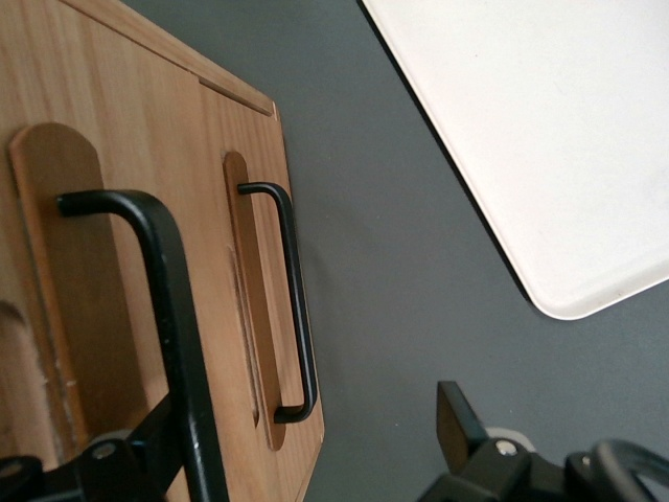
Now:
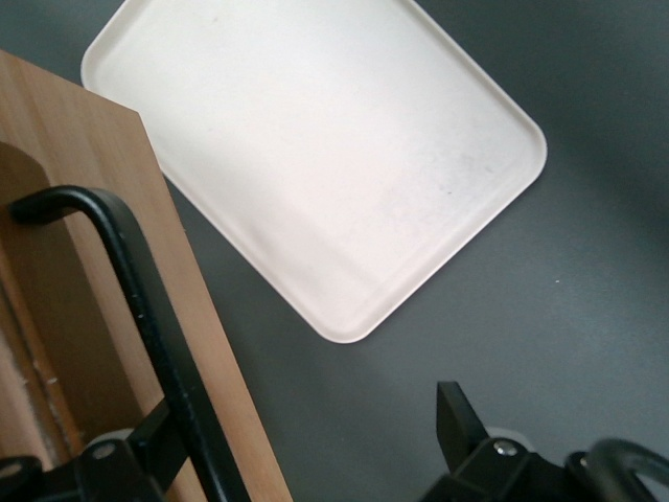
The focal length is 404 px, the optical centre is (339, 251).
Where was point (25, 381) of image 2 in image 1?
moved
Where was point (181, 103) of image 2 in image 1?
[453, 20]
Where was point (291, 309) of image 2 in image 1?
[504, 270]
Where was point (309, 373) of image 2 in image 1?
[502, 340]
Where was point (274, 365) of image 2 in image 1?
[466, 323]
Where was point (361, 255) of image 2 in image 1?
[601, 233]
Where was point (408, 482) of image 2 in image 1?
hidden
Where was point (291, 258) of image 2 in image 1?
[523, 218]
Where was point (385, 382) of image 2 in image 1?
[579, 367]
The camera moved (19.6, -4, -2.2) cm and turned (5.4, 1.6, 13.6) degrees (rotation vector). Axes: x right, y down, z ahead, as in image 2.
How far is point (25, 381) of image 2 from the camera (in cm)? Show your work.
In image 1: it moved, so can't triangulate
Depth by eye ≈ 11.5 cm
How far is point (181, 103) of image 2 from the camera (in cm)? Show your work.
In image 1: (453, 20)
Lens distortion: small
Corrected for the turn = (453, 20) rotated by (-5.4, -1.6, -13.6) degrees = (386, 51)
Parallax in x = 386 - 181 = 205 px
Pixels from centre = 386 - 339 = 47 px
Depth = (focal length × move right - pixels from centre × move ahead) / parallax = (404 × 19.6 - 47 × (-2.2)) / 205 = (7918.4 - (-103.4)) / 205 = 8021.8 / 205 = 39.1 cm
